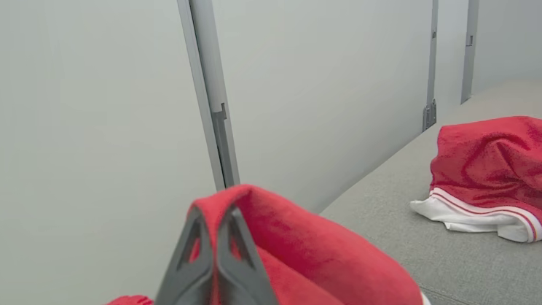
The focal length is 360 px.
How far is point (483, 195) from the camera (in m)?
0.447
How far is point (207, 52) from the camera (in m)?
0.683
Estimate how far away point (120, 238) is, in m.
0.629
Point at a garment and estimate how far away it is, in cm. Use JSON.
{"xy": [510, 162], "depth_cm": 42.2}
